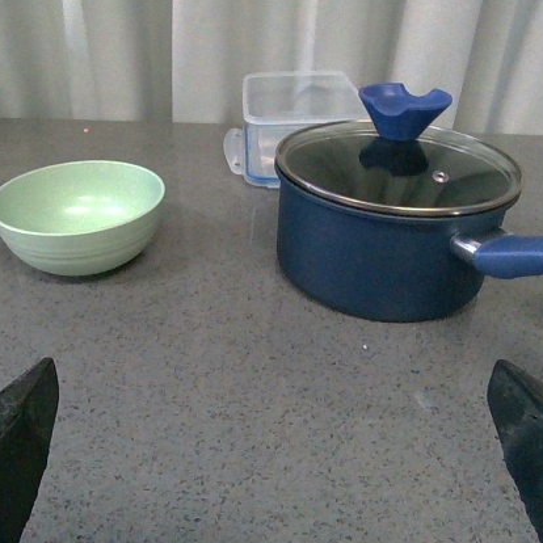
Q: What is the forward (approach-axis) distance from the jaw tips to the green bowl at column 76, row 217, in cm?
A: 34.8 centimetres
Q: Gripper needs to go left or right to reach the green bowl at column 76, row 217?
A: left
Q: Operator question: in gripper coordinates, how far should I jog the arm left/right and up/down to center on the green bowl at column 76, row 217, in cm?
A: left by 13.9 centimetres / down by 13.6 centimetres
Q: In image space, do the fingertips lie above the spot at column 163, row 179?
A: no
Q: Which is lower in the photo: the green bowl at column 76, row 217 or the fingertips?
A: the fingertips
